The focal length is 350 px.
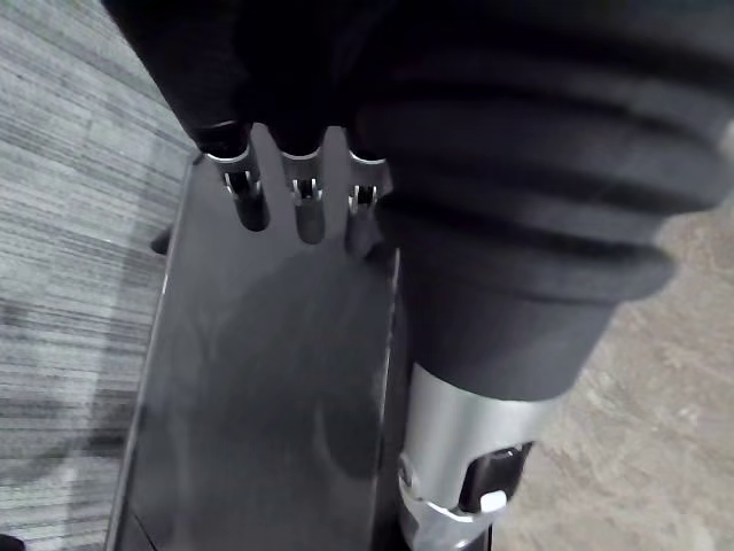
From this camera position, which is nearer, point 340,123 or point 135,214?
point 340,123

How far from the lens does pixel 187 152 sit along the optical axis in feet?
2.105

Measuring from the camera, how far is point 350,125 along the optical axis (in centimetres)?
7.3

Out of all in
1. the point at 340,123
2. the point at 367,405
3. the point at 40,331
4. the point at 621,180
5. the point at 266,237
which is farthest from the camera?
the point at 40,331

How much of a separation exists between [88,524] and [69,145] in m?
0.582

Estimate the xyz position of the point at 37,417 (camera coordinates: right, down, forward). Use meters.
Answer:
(-0.485, 0.189, 0.488)

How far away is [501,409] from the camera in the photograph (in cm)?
6.2

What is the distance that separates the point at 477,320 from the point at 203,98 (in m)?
0.065

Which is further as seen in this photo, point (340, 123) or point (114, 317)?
point (114, 317)

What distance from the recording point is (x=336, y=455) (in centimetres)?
15.5

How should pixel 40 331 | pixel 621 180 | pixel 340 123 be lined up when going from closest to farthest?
pixel 621 180 < pixel 340 123 < pixel 40 331

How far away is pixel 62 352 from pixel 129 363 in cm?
8.8

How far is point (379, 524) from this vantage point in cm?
12.7

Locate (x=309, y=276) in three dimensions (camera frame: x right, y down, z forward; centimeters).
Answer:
(-3.7, -0.5, 19.1)

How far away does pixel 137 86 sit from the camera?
23.08 inches

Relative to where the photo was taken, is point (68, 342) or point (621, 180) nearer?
point (621, 180)

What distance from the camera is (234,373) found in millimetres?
246

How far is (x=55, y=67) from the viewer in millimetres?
510

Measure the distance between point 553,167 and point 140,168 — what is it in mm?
712

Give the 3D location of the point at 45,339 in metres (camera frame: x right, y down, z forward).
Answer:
(-0.479, 0.078, 0.497)

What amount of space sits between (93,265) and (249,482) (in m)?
0.517

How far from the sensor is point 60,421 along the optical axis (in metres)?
0.506

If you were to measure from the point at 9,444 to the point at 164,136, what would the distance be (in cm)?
52.5
